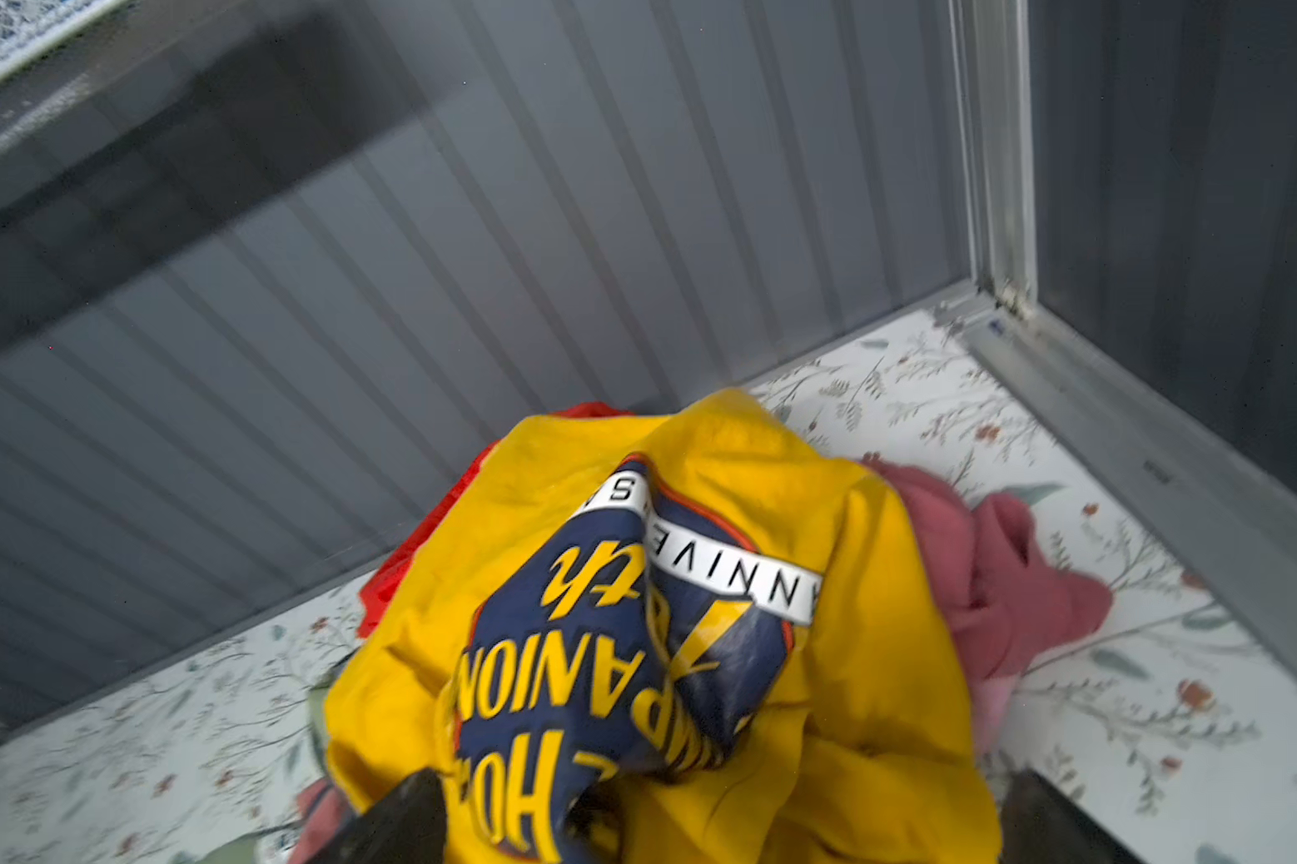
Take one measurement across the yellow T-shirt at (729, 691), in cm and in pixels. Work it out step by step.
Actual size ≈ 28.1 cm
Edge pixels: (330, 691), (967, 691)
Size in pixels = 967 − 330 = 637 px
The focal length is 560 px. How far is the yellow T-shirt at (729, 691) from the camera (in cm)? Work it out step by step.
Distance from the camera = focal length × actual size / size in pixels = 560 × 28.1 / 637 = 24.7 cm
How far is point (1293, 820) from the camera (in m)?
0.196
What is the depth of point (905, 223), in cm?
47.3
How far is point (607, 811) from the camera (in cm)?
16.8
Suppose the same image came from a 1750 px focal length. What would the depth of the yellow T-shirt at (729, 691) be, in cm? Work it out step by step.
Distance from the camera = focal length × actual size / size in pixels = 1750 × 28.1 / 637 = 77.2 cm
